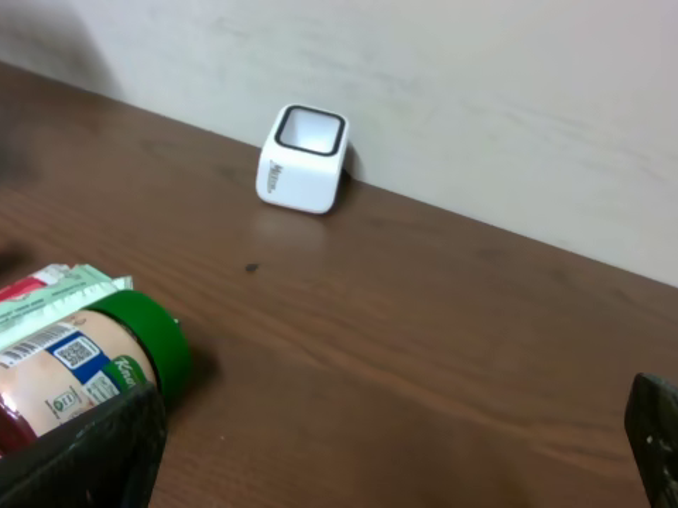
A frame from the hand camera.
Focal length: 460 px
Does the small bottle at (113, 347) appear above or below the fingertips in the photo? In the photo, the small bottle at (113, 347) is above the fingertips.
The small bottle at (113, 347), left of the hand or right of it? Hmm, left.
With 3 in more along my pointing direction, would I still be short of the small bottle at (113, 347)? Yes.
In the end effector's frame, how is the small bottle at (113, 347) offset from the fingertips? It's 5.3 in left, 2.5 in down and 4.3 in forward.
